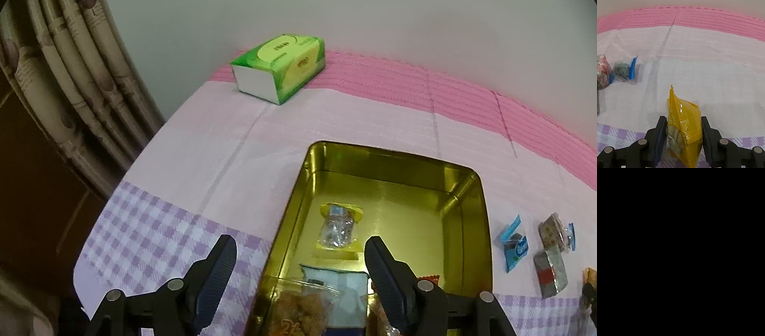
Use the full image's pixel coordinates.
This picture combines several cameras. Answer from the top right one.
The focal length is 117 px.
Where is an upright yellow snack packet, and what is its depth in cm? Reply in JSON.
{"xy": [684, 130], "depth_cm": 8.6}
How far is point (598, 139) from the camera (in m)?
0.114
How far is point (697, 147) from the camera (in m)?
0.085
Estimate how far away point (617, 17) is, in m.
0.312
